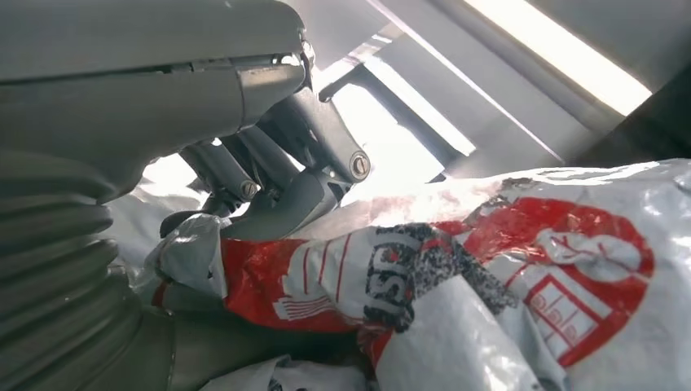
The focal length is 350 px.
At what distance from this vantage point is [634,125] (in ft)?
1.157

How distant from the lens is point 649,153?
34.2 centimetres

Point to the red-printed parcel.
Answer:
(456, 278)
